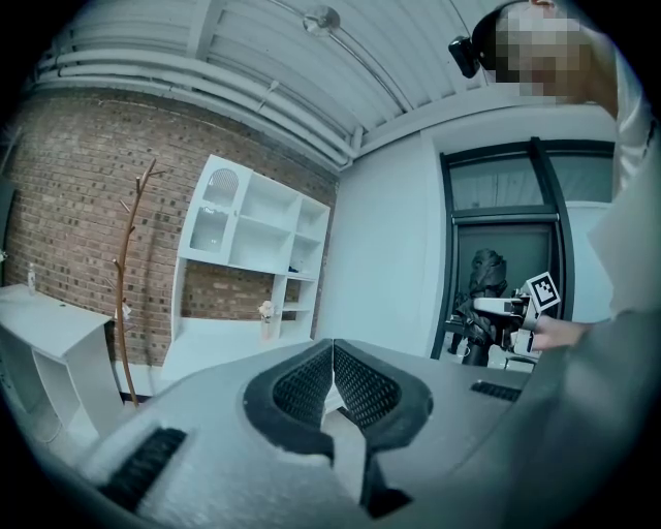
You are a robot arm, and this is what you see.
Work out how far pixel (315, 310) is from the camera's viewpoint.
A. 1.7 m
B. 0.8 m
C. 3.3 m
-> A
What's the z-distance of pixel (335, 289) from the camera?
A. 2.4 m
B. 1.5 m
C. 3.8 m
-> B
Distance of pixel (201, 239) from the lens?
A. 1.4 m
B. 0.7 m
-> B
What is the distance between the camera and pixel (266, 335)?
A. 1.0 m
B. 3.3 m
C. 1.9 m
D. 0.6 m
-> A
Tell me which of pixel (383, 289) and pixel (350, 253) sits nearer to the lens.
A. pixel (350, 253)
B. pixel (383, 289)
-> B
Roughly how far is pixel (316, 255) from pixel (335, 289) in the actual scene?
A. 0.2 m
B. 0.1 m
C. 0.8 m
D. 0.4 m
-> D
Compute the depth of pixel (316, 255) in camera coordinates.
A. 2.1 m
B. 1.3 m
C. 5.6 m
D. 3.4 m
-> B
